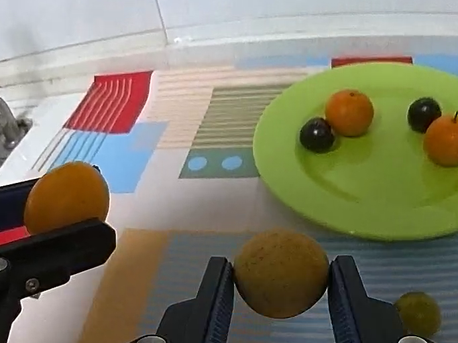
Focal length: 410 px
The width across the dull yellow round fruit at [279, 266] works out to 1.0 in.
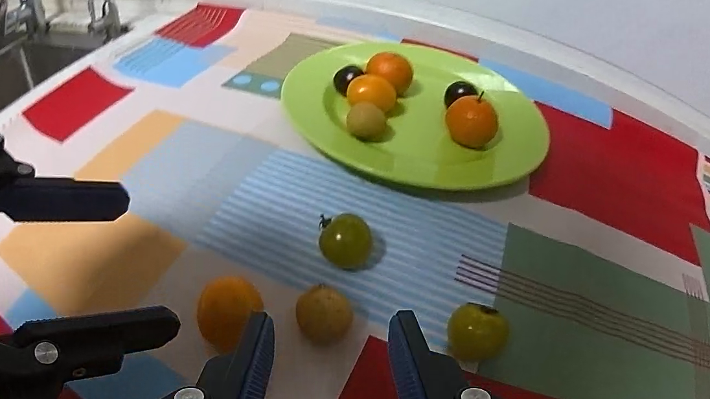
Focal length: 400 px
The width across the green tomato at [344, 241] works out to 1.1 in.
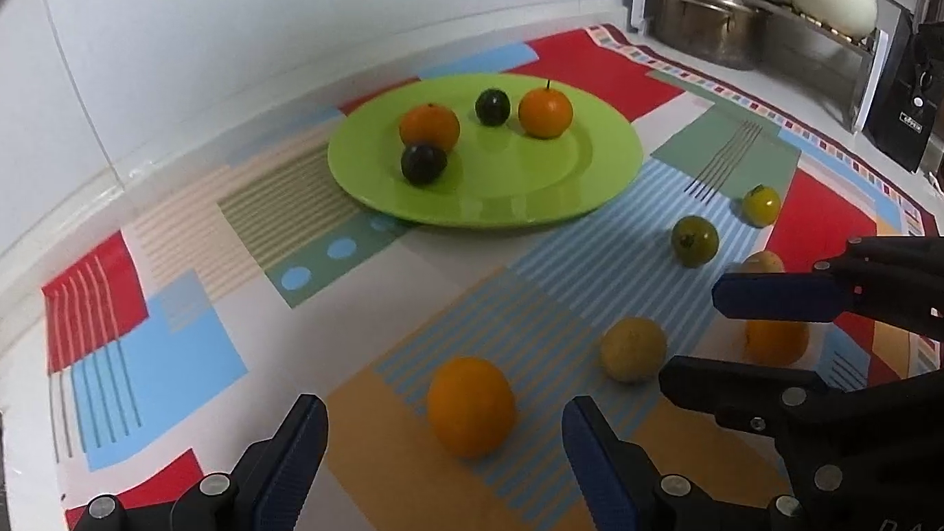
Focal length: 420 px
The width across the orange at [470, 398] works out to 1.2 in.
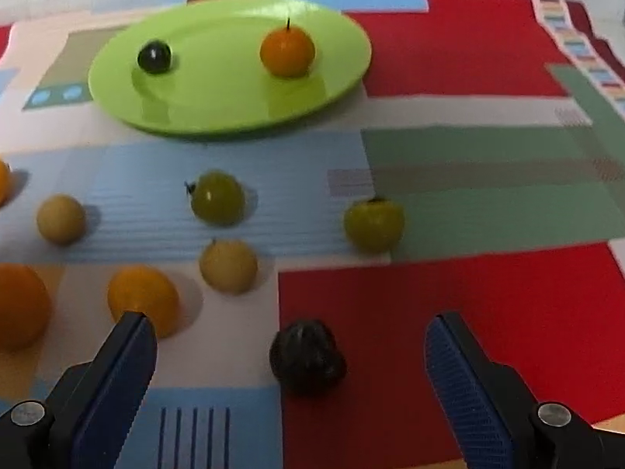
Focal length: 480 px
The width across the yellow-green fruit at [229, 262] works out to 1.0 in.
